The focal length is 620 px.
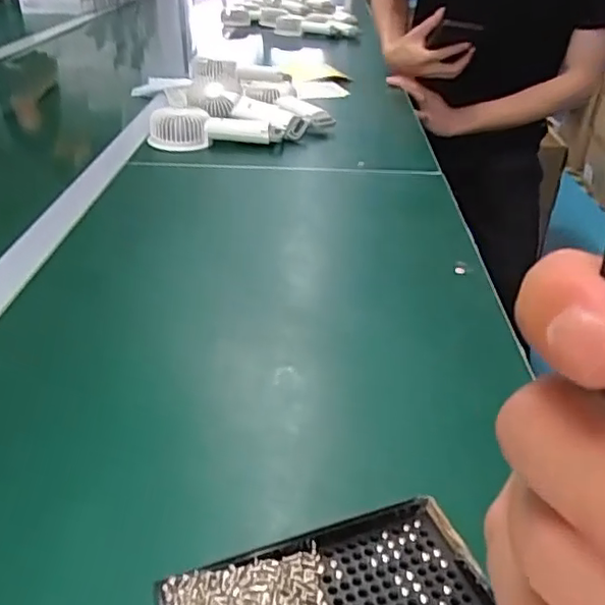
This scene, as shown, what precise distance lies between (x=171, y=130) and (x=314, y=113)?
20.6 cm

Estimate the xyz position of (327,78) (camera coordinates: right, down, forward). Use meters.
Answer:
(0.045, -0.405, 1.124)

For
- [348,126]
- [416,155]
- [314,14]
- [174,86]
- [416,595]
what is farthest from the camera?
[314,14]

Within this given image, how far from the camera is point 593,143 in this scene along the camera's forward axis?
2274 millimetres

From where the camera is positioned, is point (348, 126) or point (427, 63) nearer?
point (348, 126)

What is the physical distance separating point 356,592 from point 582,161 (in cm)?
244.7

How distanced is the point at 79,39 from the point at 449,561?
1.85 meters

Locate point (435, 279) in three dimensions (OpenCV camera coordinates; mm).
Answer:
(119, -20, 554)

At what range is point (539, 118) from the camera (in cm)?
120.6

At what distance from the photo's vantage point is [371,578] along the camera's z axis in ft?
0.93

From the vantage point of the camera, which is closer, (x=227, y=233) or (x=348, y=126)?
(x=227, y=233)

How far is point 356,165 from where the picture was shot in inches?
30.34

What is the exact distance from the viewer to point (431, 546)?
0.30 meters

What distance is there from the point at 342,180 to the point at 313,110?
20.1cm

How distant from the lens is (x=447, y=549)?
0.29 meters

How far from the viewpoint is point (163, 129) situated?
2.619ft

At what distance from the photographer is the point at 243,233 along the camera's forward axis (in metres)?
0.61

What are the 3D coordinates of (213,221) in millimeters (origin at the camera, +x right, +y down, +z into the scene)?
(-90, -82, 628)

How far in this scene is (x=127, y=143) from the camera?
0.79 m

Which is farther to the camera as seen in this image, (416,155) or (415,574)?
(416,155)

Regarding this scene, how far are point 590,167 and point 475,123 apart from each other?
148.7 cm

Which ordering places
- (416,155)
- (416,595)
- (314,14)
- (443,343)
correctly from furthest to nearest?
1. (314,14)
2. (416,155)
3. (443,343)
4. (416,595)

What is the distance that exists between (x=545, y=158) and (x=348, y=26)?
2.352ft
